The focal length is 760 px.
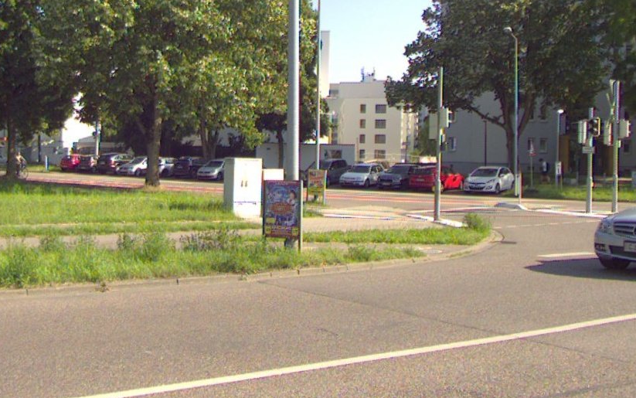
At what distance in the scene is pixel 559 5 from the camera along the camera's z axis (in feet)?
176

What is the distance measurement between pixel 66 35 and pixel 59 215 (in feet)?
37.9

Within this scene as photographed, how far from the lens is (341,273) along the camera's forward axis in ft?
34.0

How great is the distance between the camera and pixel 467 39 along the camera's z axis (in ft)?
183

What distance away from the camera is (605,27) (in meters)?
52.7

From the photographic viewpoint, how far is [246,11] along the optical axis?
29.2m

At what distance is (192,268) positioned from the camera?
32.8ft

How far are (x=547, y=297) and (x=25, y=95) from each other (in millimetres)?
35229

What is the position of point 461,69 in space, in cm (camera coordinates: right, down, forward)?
(930, -837, 5367)

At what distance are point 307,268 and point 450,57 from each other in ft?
152

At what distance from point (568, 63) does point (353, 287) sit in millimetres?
47095

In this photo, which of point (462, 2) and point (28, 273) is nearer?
point (28, 273)

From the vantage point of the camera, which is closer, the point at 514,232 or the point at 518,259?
the point at 518,259

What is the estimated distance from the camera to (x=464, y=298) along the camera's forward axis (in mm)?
8928

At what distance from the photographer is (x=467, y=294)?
9218 millimetres

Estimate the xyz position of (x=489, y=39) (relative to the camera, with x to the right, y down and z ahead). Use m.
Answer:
(11.70, -10.89, 56.57)

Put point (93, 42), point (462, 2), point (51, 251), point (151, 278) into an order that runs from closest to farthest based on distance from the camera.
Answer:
point (151, 278), point (51, 251), point (93, 42), point (462, 2)

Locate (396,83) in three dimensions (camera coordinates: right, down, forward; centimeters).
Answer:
(568, -846, 5963)

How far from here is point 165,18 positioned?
2902 centimetres

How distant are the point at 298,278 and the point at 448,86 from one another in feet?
186

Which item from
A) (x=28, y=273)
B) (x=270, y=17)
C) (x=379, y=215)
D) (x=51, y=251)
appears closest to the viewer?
(x=28, y=273)

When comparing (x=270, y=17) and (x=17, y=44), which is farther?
(x=17, y=44)

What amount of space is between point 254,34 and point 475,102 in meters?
44.4
